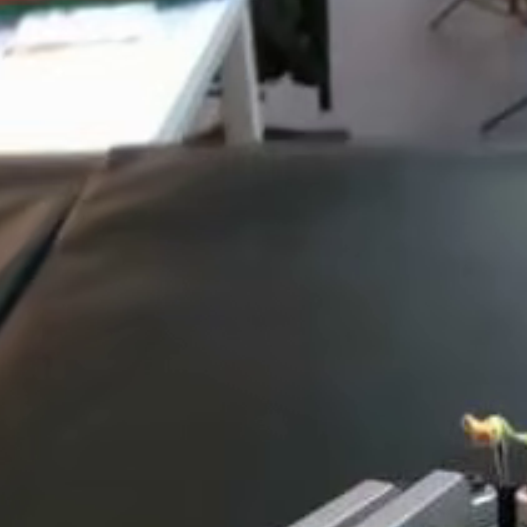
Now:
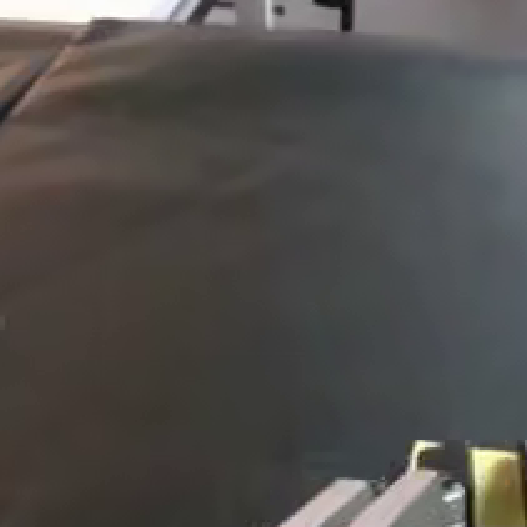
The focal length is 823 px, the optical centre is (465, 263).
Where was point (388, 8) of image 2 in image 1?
[364, 82]
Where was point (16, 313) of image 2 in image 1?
[89, 427]
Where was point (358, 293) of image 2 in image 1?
[379, 382]
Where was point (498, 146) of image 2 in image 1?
[486, 235]
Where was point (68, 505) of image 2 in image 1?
out of view
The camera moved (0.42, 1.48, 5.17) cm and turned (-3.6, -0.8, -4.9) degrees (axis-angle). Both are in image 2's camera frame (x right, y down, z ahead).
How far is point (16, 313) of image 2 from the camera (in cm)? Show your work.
In image 1: (89, 427)
Lens distortion: small
Without the rotation = (89, 427) rotated by (3.6, 0.8, 4.9) degrees = (96, 341)
Disparity in x = 96 − 16 = 80 px
Pixels from centre = 96 − 465 = -369 px
Depth = (focal length × move right − pixels from centre × move ahead) ÷ disparity = (823 × 0.42 − (-369) × 5.17) ÷ 80 = (345.66 − (-1907.73)) ÷ 80 = 2253.39 ÷ 80 = 28.2 cm
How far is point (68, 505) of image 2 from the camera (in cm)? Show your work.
In image 1: out of view, so can't triangulate
Depth by eye ≈ 22.2 cm
